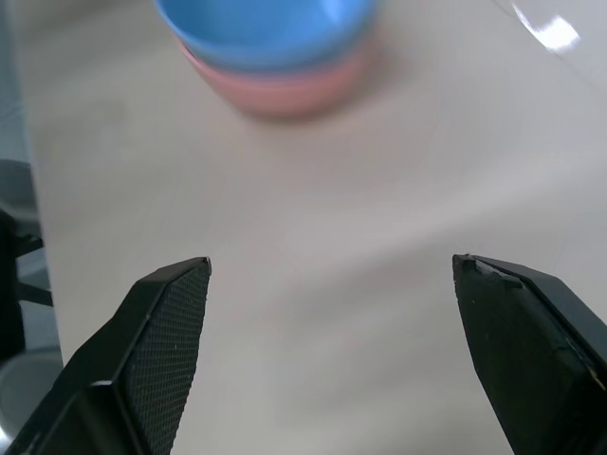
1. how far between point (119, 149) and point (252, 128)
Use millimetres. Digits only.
103
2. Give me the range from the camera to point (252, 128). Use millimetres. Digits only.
279
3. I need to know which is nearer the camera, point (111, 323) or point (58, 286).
point (111, 323)
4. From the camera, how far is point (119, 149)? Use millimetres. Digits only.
282
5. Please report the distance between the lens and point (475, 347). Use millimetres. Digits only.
87
